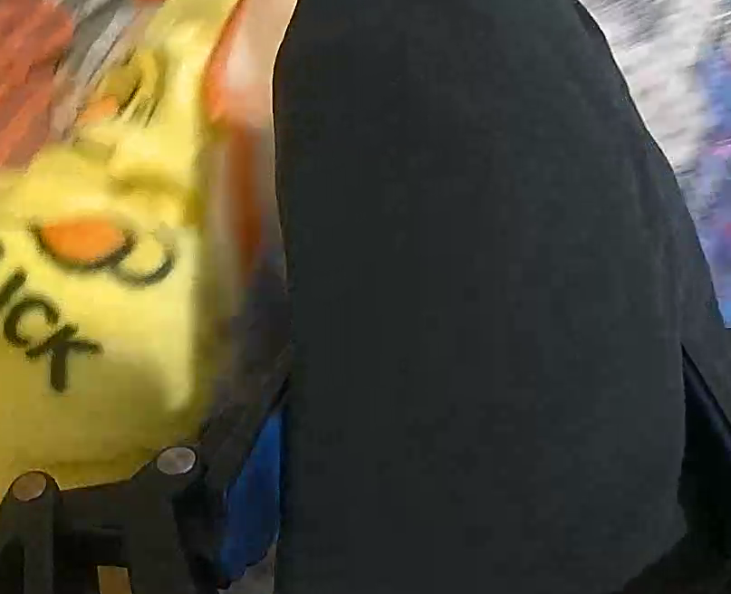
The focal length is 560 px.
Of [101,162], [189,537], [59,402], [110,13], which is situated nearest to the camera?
[189,537]

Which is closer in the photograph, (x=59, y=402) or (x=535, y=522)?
(x=535, y=522)

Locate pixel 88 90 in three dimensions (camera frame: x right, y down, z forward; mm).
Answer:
(-202, -131, 337)

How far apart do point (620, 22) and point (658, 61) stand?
44 millimetres

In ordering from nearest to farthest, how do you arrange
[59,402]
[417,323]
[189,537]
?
[189,537] < [417,323] < [59,402]

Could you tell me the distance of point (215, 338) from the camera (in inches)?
7.66

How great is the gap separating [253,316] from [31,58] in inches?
10.10

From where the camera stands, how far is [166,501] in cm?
7.6

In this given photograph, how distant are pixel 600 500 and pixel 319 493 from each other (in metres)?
0.046

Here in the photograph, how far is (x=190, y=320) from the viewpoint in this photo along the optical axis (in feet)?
0.618

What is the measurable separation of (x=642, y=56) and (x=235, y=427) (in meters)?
0.331

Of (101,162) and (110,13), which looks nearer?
(101,162)

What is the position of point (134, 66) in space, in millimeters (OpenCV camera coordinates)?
(-142, -125, 288)

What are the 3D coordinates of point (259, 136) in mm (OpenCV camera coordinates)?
(-48, -68, 235)

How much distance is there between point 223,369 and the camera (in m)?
0.193

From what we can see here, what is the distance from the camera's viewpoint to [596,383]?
0.084 metres

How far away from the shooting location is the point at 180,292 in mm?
189

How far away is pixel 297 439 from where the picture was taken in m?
0.095

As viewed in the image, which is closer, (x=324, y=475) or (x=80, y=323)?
(x=324, y=475)

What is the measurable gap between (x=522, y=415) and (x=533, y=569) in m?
0.026

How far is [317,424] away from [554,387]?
0.132ft

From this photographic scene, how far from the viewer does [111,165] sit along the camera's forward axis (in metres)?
0.226

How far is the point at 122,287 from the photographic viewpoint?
0.171 metres
